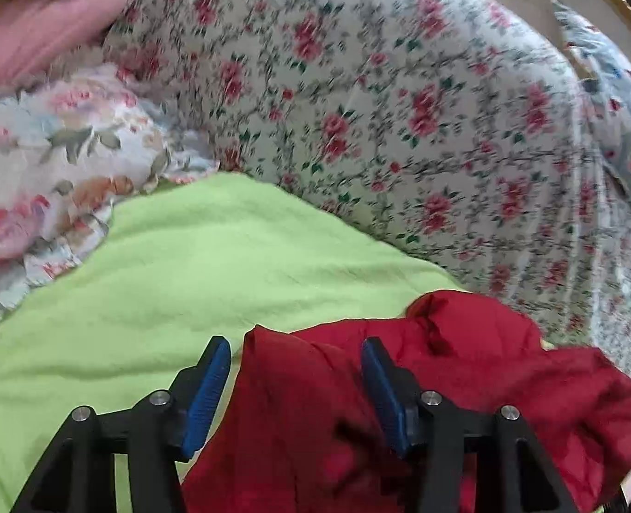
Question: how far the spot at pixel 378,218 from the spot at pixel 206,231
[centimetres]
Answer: Best guess: 20.0 cm.

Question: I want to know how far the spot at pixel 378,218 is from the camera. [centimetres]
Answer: Roughly 34.1 cm.

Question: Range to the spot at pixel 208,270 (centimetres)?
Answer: Its depth is about 25.1 cm.

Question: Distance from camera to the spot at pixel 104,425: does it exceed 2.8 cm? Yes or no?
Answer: Yes.

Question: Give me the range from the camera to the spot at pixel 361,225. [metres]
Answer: 0.354 m.

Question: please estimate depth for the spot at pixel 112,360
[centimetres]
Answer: Roughly 17.2 cm.

